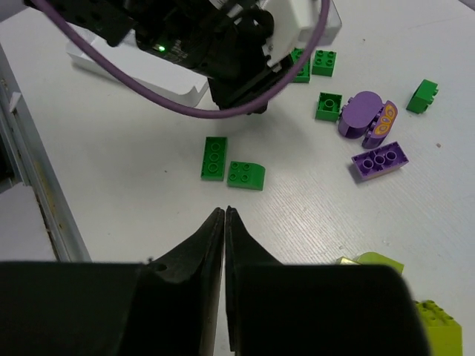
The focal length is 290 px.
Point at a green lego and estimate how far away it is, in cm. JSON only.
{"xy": [246, 174], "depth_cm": 38.9}
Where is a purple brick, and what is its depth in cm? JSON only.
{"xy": [373, 163], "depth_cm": 37.8}
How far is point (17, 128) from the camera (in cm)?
50.3
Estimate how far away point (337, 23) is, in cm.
26.3
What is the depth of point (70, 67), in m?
0.53
